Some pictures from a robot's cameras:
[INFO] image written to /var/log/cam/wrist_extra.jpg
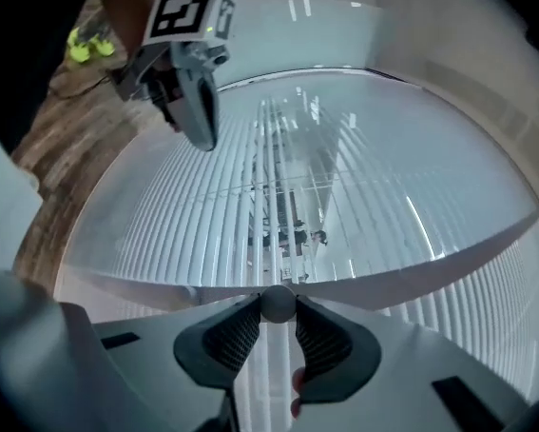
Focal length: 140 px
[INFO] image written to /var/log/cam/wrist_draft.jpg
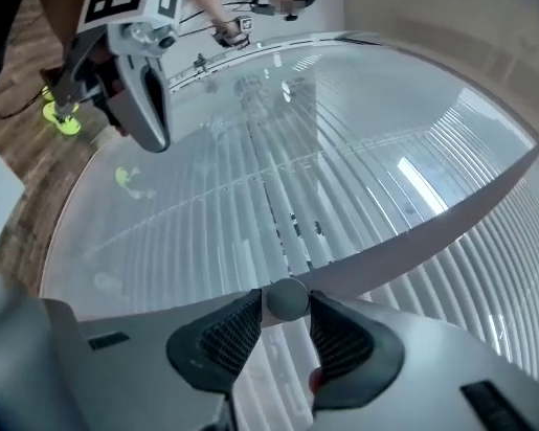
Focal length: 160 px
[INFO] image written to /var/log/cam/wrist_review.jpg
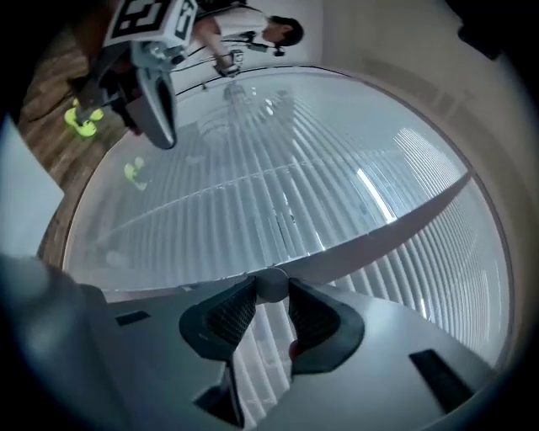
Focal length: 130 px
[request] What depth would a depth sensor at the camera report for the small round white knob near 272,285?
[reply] Around 108 millimeters.
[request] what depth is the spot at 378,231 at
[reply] Around 124 millimeters.
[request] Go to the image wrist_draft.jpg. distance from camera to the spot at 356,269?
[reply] Around 111 millimeters.
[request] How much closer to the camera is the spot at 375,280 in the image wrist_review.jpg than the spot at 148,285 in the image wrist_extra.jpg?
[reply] 31 millimeters.
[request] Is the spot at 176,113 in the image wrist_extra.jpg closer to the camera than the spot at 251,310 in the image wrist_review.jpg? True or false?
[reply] False.
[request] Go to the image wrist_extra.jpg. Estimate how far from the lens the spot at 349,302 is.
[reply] Around 99 millimeters.
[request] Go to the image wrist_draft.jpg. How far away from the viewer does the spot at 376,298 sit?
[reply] Around 108 millimeters.
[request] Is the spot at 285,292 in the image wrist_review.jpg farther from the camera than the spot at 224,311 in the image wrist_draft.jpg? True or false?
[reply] True.
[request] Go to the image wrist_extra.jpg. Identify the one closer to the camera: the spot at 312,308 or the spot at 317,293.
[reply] The spot at 312,308.
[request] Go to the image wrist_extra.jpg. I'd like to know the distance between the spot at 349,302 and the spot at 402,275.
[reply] Around 60 millimeters.
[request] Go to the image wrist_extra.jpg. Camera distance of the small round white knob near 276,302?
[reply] Around 103 millimeters.
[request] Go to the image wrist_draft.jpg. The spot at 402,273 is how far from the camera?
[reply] Around 100 millimeters.
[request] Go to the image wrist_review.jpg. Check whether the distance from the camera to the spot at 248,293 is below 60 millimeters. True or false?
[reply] False.
